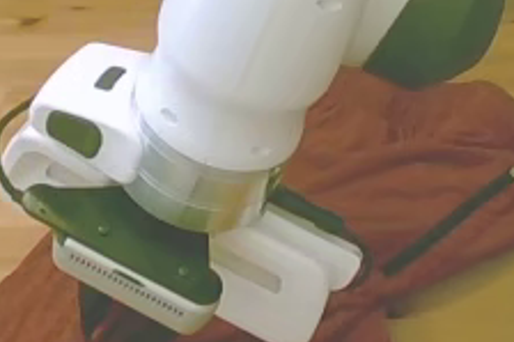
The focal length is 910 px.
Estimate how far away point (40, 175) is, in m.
0.502
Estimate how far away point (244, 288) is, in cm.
49.1
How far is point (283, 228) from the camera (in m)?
0.475
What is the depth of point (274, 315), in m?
0.493
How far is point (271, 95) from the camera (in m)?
0.400
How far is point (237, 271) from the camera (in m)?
0.488
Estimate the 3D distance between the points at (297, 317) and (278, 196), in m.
0.071
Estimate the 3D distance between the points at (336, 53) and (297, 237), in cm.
12.1
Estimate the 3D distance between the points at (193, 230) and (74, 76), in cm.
10.1
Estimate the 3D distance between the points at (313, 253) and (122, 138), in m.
0.117
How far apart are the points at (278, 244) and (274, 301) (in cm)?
4.0
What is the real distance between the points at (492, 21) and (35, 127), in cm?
24.5
